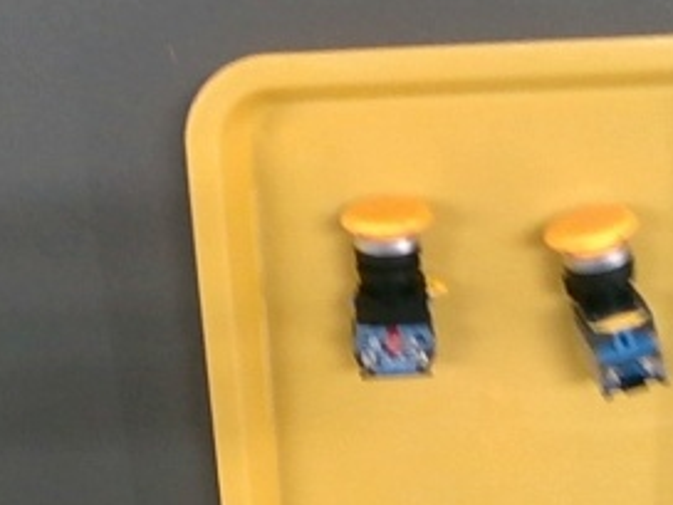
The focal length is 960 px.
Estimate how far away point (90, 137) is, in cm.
44.2
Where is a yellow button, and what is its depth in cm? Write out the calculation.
Location: (580, 233)
Edge pixels: (545, 242), (637, 219)
Apparent size = sqrt((637 - 545)^2 + (242 - 219)^2) = 95 px
True size: about 3.9 cm
Distance from the camera = focal length * true size / apparent size = 960 * 3.9 / 95 = 39.4 cm
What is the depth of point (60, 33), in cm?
42.9
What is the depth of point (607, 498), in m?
0.478
